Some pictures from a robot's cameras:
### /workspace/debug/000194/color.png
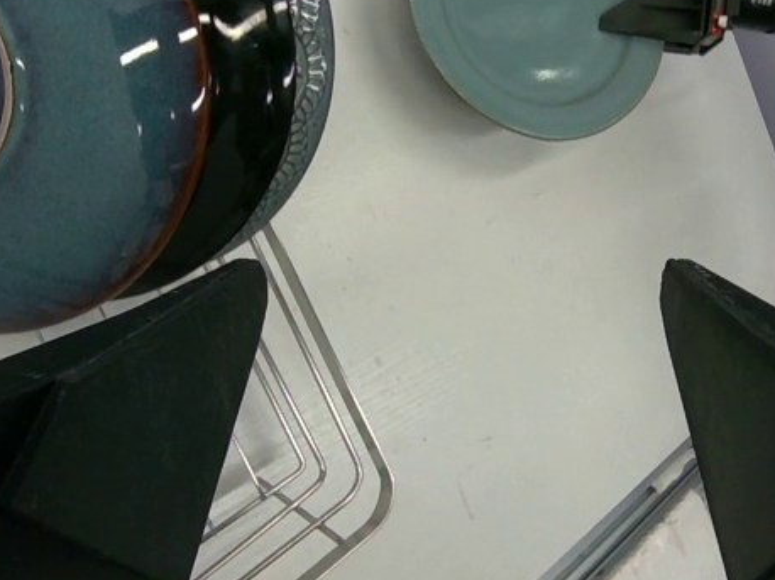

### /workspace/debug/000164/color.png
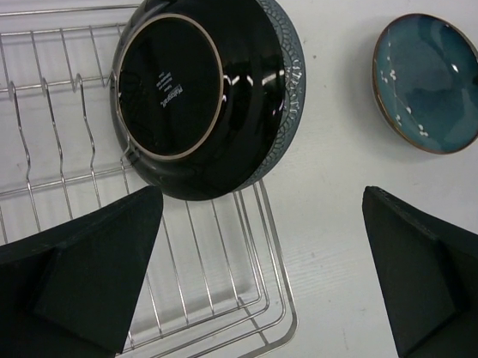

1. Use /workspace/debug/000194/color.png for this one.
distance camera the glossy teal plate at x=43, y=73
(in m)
0.220 m
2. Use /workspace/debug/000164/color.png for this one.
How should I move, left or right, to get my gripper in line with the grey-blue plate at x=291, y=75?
Right
